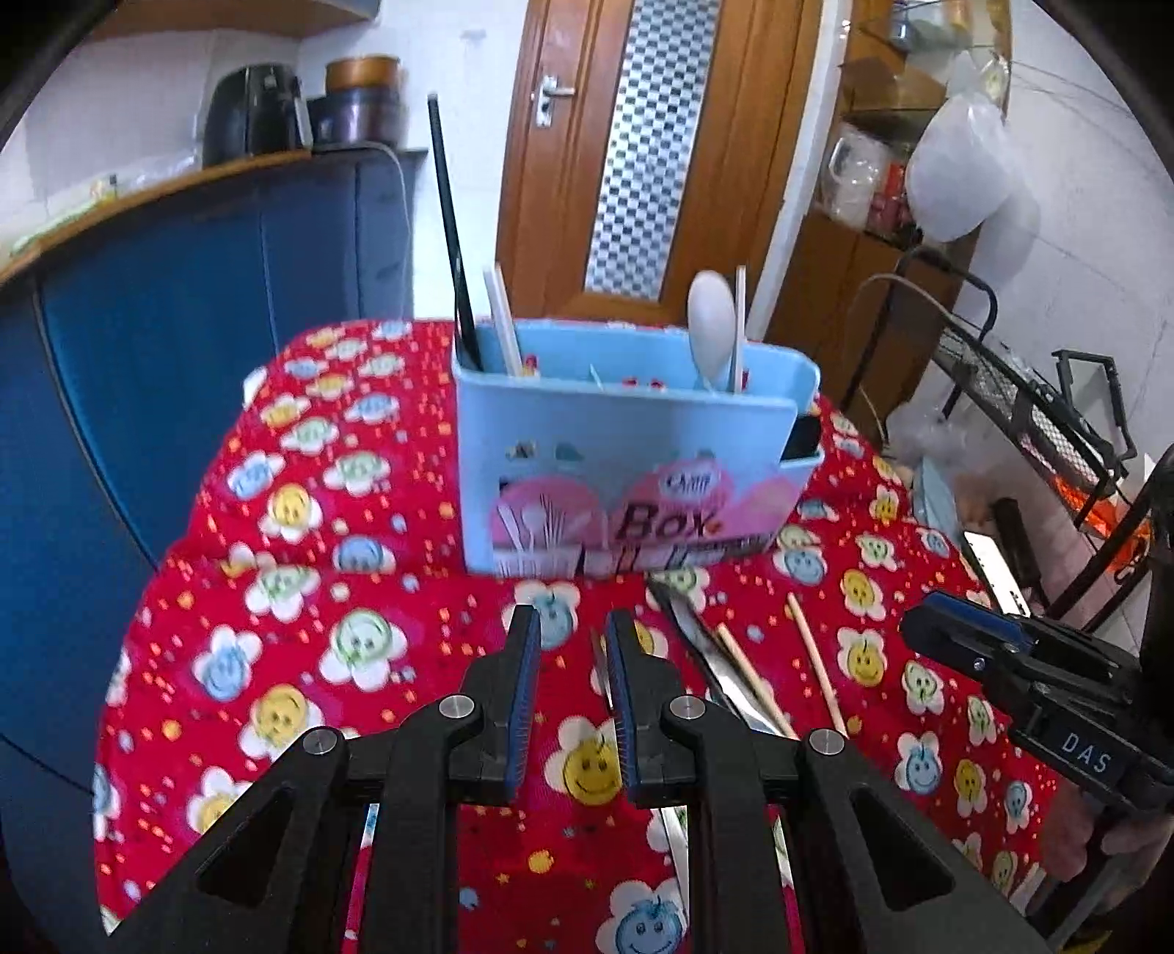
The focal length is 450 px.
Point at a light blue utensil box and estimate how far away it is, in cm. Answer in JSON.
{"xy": [580, 475], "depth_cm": 18.6}
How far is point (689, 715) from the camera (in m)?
0.075
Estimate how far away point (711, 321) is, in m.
0.208
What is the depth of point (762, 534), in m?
0.249
